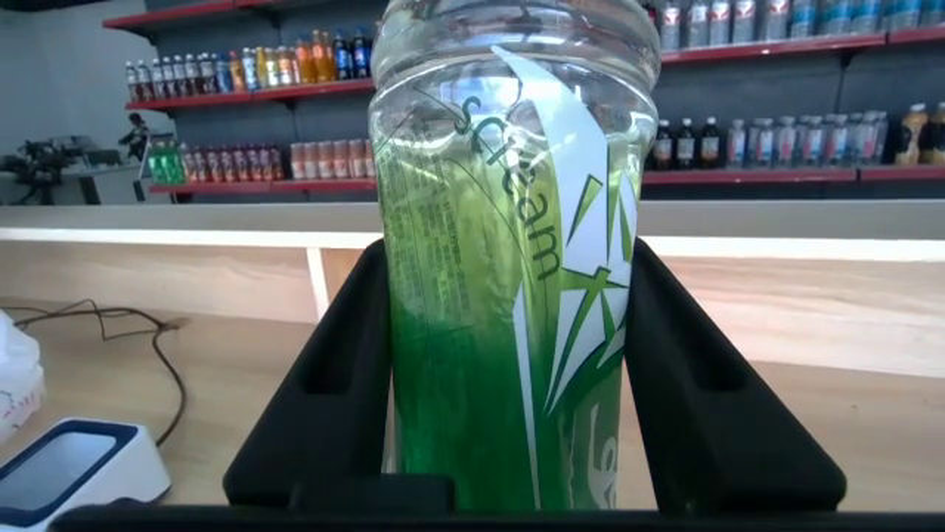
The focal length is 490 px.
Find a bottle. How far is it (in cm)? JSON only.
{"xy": [917, 118], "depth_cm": 148.7}
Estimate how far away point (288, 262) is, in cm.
62.7
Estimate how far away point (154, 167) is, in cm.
227.4
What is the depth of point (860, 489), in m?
0.356
